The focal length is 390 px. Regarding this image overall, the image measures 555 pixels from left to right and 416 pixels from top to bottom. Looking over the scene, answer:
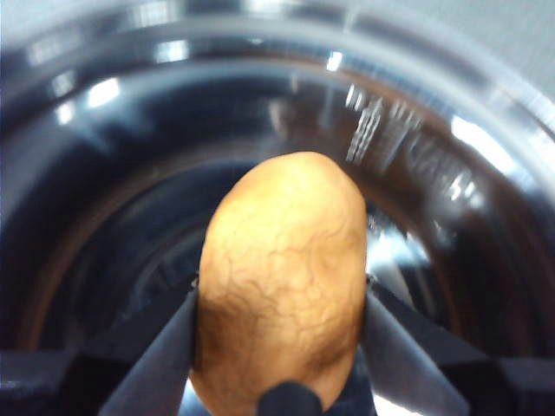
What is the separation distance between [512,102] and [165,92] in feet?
0.386

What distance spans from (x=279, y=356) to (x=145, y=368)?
30 millimetres

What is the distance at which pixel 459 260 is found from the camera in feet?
0.478

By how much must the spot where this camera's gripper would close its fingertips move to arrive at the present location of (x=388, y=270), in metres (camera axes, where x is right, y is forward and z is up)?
(0.046, 0.041, -0.003)

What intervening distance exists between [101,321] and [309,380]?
13.1 centimetres

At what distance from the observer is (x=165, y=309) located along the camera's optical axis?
0.327 feet

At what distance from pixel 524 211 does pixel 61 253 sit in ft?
0.581

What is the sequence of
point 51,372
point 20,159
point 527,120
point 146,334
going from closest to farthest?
1. point 51,372
2. point 146,334
3. point 527,120
4. point 20,159

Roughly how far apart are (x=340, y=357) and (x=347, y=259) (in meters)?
0.025

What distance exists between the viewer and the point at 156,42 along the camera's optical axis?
0.135 meters

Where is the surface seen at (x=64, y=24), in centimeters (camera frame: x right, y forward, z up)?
(-7.0, 12.4, 5.8)

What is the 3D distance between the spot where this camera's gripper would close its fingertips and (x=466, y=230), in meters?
0.067

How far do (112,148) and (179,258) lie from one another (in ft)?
0.222

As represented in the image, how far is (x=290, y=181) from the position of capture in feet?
0.348

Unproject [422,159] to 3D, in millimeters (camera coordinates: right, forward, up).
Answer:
(48, 137, 17)

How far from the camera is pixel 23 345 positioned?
162 mm

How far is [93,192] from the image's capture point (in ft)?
0.542

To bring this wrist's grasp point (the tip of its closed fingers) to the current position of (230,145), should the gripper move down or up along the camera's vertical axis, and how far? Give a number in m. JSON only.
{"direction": "up", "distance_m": 0.053}

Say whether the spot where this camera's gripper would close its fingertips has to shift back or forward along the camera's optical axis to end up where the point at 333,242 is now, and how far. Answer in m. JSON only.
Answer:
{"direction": "back", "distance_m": 0.032}

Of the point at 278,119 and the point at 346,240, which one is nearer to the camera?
the point at 346,240

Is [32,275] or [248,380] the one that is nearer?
[248,380]

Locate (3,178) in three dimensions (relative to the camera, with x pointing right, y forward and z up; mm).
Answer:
(-97, 136, 10)

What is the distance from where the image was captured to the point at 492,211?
0.128 m

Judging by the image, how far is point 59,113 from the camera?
14.0 cm

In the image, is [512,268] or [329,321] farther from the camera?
[512,268]

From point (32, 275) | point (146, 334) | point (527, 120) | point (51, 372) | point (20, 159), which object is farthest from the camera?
point (32, 275)

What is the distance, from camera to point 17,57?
0.122 metres
